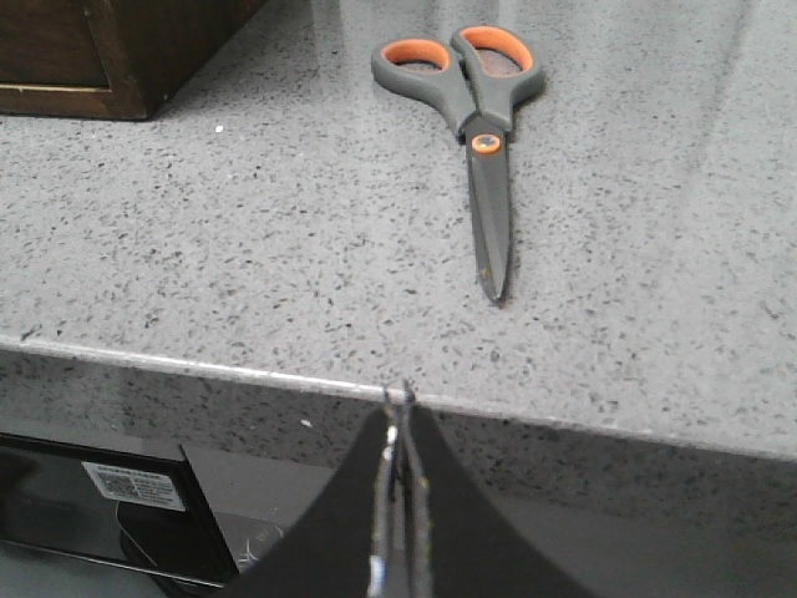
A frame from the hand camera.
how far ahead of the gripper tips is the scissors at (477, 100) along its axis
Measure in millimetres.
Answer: Approx. 175 millimetres.
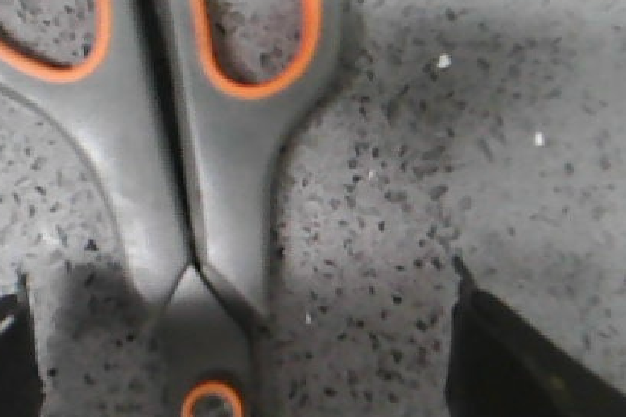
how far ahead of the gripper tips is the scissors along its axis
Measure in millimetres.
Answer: Approx. 19 millimetres.
